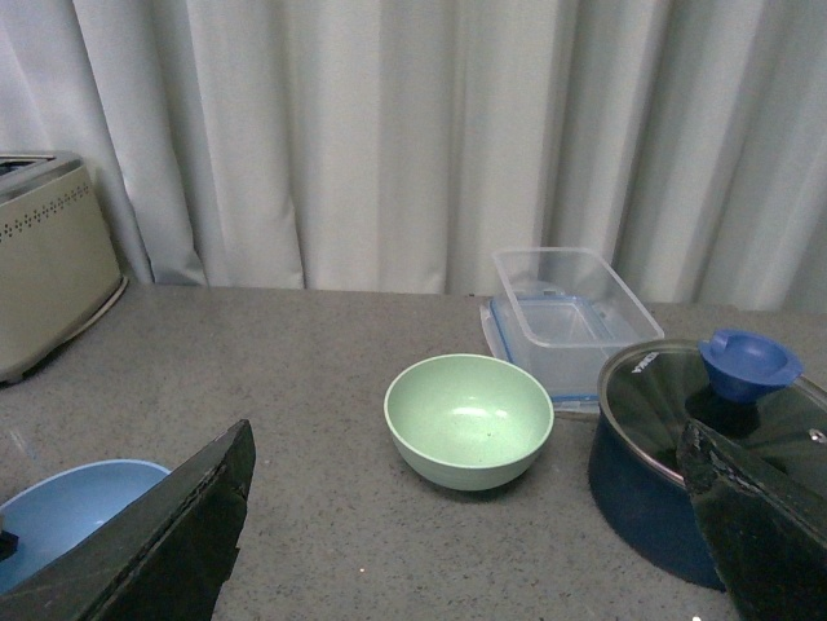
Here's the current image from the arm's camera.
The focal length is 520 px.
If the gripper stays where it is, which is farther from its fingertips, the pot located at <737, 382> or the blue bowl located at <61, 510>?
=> the blue bowl
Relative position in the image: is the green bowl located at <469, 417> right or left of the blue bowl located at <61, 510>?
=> right
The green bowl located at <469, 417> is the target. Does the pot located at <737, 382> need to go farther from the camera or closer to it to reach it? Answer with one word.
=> farther
